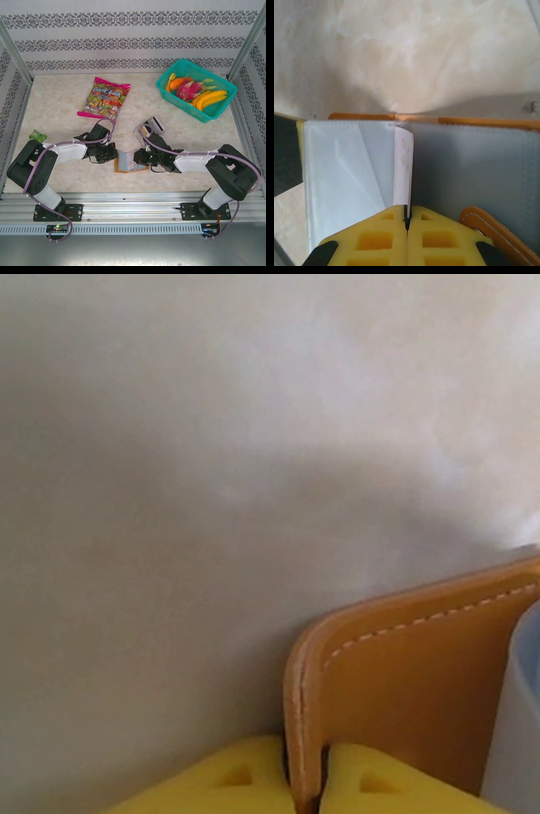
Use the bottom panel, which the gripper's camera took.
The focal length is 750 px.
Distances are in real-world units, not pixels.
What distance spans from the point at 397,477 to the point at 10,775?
0.178 feet

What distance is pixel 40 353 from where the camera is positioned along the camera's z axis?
0.213 feet

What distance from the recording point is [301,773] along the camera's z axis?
0.263ft

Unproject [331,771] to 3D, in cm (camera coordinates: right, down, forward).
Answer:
(0.7, 2.5, 8.3)

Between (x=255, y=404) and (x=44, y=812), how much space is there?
49mm

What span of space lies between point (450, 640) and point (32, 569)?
0.056 metres

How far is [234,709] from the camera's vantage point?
0.295 ft

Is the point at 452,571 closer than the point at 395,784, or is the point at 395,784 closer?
the point at 395,784

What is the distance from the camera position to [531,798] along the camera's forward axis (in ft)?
0.322

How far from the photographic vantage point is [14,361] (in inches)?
2.52

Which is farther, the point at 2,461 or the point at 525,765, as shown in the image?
the point at 525,765

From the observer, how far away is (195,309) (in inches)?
2.77

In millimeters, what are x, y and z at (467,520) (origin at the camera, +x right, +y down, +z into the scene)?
(27, -3, 99)

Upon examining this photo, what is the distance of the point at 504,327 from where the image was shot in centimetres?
9.1

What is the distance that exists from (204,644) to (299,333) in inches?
1.40

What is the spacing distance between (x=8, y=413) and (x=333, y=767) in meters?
0.051

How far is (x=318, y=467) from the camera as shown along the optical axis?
3.30 inches

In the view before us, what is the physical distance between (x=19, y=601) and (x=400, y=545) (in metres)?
0.047

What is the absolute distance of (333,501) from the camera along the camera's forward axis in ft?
0.284

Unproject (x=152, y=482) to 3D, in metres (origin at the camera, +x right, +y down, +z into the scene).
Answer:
(-0.012, -0.006, 0.074)
